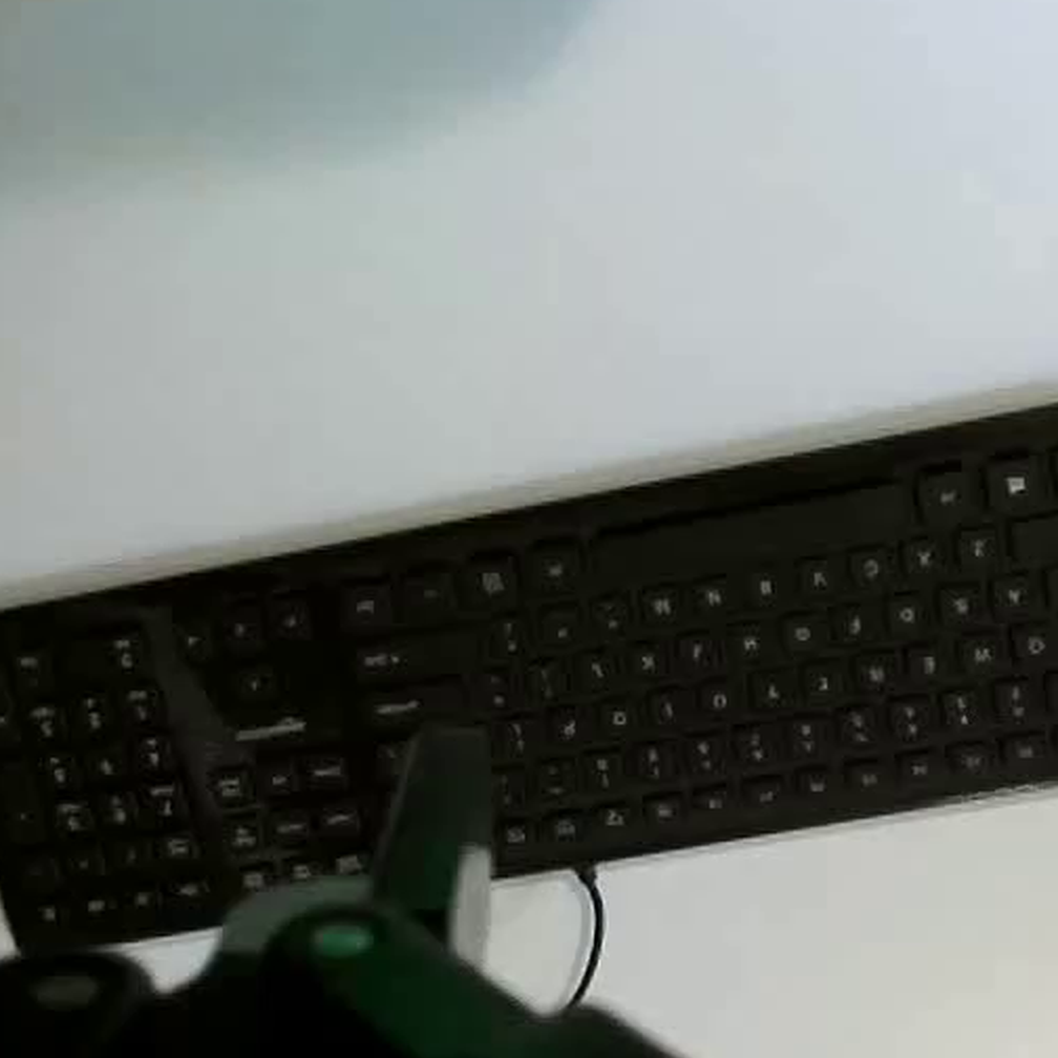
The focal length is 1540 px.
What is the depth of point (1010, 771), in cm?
56.2
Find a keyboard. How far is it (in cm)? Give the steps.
Location: (830, 637)
Opposite edges: (531, 508), (599, 864)
Size in the image = √((599 - 531)² + (864 - 508)²) = 362 px
Actual size ≈ 13.7 cm
Distance from the camera = focal length × actual size / size in the image = 1540 × 13.7 / 362 = 58.3 cm
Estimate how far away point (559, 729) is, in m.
0.57
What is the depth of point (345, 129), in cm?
53.6
